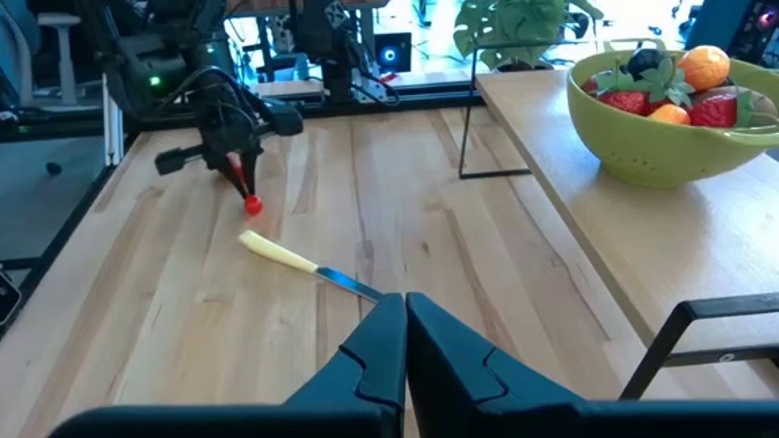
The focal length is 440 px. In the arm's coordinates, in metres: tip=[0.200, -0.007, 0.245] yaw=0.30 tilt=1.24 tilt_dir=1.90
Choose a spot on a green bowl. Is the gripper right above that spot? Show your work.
Green bowl: at (660, 155)
Where the gripper would land: below the image
Offset right in the image ≈ 0.175 m
Offset up in the image ≈ 0.186 m
Image right, in the arm's axes = (cos(yaw), sin(yaw)) = (cos(0.30), sin(0.30)) = (0.955, 0.296)
Image up, in the arm's axes = (-sin(yaw), cos(yaw)) = (-0.296, 0.955)
Move = offset right · image right + offset up · image up = 0.175 · (0.955, 0.296) + 0.186 · (-0.296, 0.955) = (0.112, 0.229) m
New position = tip + move = (0.200, -0.007) + (0.112, 0.229) = (0.312, 0.222) m
Distance to move = √(0.112² + 0.229²) = 0.255 m
Lined up (within 0.02 m)? 0.255 ≥ 0.02, so no
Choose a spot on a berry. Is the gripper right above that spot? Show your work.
Berry: at (714, 113)
Where the gripper would land: below the image
Offset right in the image ≈ 0.204 m
Offset up in the image ≈ 0.191 m
Image right, in the arm's axes = (cos(yaw), sin(yaw)) = (cos(0.30), sin(0.30)) = (0.955, 0.296)
Image up, in the arm's axes = (-sin(yaw), cos(yaw)) = (-0.296, 0.955)
Move = offset right · image right + offset up · image up = 0.204 · (0.955, 0.296) + 0.191 · (-0.296, 0.955) = (0.138, 0.243) m
New position = tip + move = (0.200, -0.007) + (0.138, 0.243) = (0.338, 0.236) m
Distance to move = √(0.138² + 0.243²) = 0.279 m
Lined up (within 0.02 m)? 0.279 ≥ 0.02, so no
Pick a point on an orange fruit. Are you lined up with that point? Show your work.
Orange fruit: at (705, 63)
Where the gripper would land: below the image
Offset right in the image ≈ 0.210 m
Offset up in the image ≈ 0.227 m
Image right, in the arm's axes = (cos(yaw), sin(yaw)) = (cos(0.30), sin(0.30)) = (0.955, 0.296)
Image up, in the arm's axes = (-sin(yaw), cos(yaw)) = (-0.296, 0.955)
Move = offset right · image right + offset up · image up = 0.210 · (0.955, 0.296) + 0.227 · (-0.296, 0.955) = (0.133, 0.279) m
New position = tip + move = (0.200, -0.007) + (0.133, 0.279) = (0.333, 0.272) m
Distance to move = √(0.133² + 0.279²) = 0.309 m
Lined up (within 0.02 m)? 0.309 ≥ 0.02, so no
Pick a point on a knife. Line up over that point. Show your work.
Knife: at (266, 248)
Where the gripper would land: below the image
Offset right in the image ≈ -0.151 m
Offset up in the image ≈ 0.317 m
Image right, in the arm's axes = (cos(yaw), sin(yaw)) = (cos(0.30), sin(0.30)) = (0.955, 0.296)
Image up, in the arm's axes = (-sin(yaw), cos(yaw)) = (-0.296, 0.955)
Move = offset right · image right + offset up · image up = -0.151 · (0.955, 0.296) + 0.317 · (-0.296, 0.955) = (-0.238, 0.258) m
New position = tip + move = (0.200, -0.007) + (-0.238, 0.258) = (-0.038, 0.251) m
Distance to move = √((-0.238)² + 0.258²) = 0.351 m
Already lined up (within 0.02 m)? 0.351 ≥ 0.02, so no
